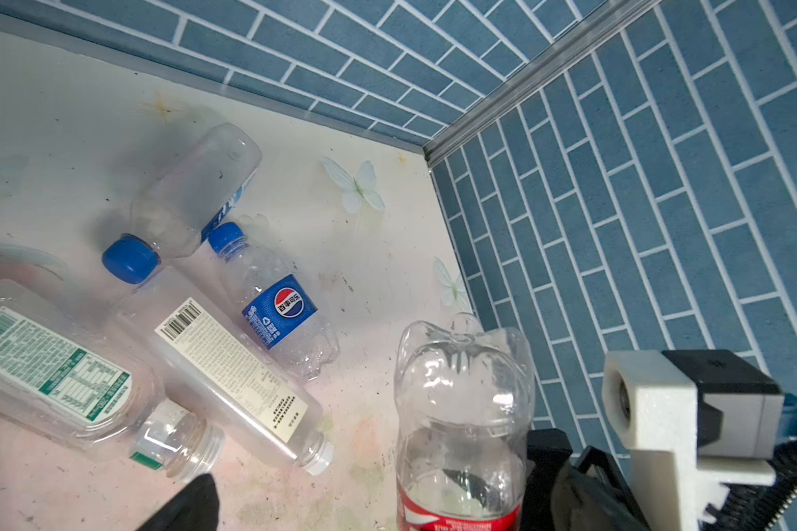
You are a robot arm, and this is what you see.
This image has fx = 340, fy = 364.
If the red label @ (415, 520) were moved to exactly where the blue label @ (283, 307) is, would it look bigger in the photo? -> no
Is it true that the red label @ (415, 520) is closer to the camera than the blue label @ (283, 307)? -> yes
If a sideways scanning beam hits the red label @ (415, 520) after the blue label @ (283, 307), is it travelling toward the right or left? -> right
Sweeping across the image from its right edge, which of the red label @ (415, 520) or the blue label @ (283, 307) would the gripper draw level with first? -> the red label
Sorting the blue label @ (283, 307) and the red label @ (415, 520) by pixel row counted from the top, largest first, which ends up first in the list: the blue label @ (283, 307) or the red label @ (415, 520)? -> the red label
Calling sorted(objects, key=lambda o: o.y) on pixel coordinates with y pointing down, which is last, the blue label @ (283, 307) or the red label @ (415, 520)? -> the red label
